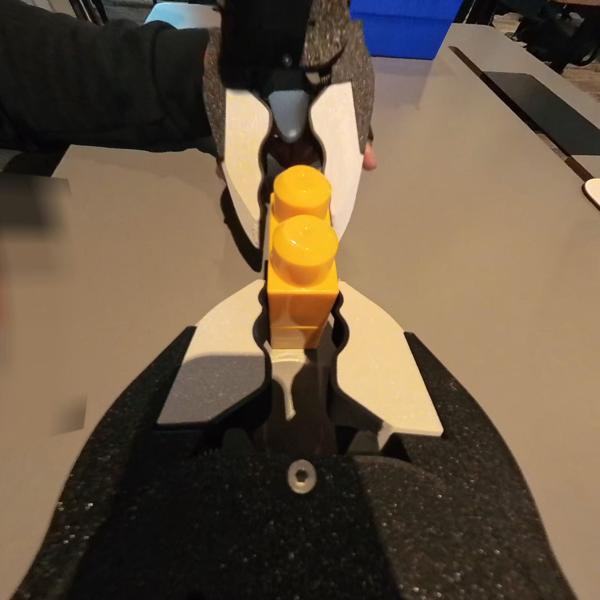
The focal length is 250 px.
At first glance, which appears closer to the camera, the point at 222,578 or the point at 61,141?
the point at 222,578

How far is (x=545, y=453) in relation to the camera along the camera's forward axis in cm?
15.2

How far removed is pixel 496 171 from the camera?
11.81 inches

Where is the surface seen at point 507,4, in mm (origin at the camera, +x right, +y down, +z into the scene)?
(1445, -2054, 1752)

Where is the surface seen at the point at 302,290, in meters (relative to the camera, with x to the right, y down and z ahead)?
(0.001, -0.004, 0.107)

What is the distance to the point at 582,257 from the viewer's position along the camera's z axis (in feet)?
0.782

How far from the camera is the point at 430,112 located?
36.3 cm

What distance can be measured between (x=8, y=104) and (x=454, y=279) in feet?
1.457

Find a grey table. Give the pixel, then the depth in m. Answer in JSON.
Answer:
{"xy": [454, 259], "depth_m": 0.226}

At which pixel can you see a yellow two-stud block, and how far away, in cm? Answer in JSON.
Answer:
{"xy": [302, 259], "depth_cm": 9.5}

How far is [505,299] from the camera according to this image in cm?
20.8

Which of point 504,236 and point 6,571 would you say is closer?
point 6,571

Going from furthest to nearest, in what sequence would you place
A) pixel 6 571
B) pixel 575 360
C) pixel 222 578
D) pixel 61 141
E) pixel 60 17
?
pixel 61 141
pixel 60 17
pixel 575 360
pixel 6 571
pixel 222 578

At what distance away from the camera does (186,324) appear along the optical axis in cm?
17.7

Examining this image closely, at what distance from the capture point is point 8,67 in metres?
0.225

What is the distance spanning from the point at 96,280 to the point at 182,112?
0.613 ft

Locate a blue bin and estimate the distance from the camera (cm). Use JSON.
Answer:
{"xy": [402, 29], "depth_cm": 41.6}

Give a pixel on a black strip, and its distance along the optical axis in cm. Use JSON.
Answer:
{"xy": [535, 107], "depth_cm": 39.4}

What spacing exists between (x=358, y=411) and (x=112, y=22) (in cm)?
37.5

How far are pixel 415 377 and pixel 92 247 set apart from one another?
0.818 ft

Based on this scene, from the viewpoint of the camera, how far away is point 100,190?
0.775ft
